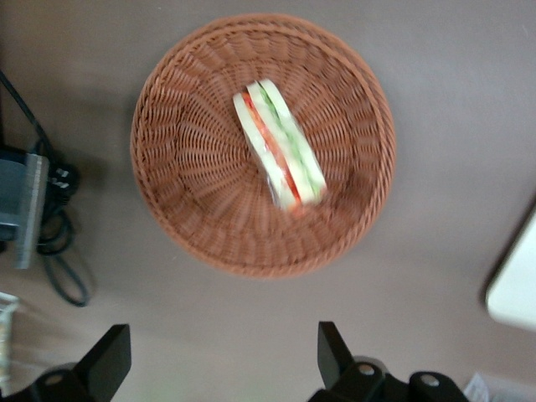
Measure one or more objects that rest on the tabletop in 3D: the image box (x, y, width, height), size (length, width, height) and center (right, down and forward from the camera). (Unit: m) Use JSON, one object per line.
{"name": "clear plastic package", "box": [233, 80, 94, 131], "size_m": [0.122, 0.052, 0.120], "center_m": [0.011, -0.066, 0.344]}

